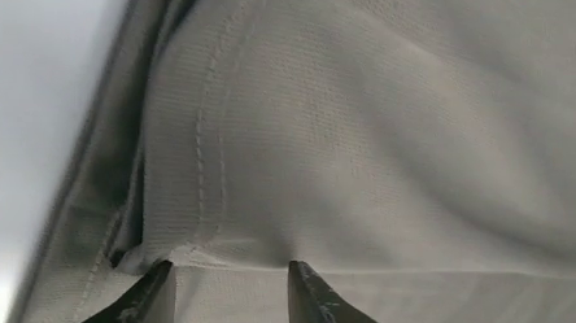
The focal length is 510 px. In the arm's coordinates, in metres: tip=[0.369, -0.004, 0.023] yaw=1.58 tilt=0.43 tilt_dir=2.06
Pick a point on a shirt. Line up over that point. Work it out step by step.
Shirt: at (398, 94)
Where the gripper would land: (220, 262)
Offset right in the picture ~ 0.060 m
Offset up in the picture ~ 0.041 m
Picture right, in the arm's axes = (cos(yaw), sin(yaw)) = (cos(1.58), sin(1.58)) = (-0.009, 1.000)
Picture up, in the arm's axes = (-sin(yaw), cos(yaw)) = (-1.000, -0.009)
Move = offset right * picture right + offset up * picture up = 0.060 * (-0.009, 1.000) + 0.041 * (-1.000, -0.009) = (-0.042, 0.060) m
New position = tip + move = (0.369, -0.004) + (-0.042, 0.060) = (0.327, 0.056) m
Distance to move = sqrt((-0.042)**2 + 0.060**2) = 0.073 m
Already lined up (within 0.02 m)? 0.073 >= 0.02, so no
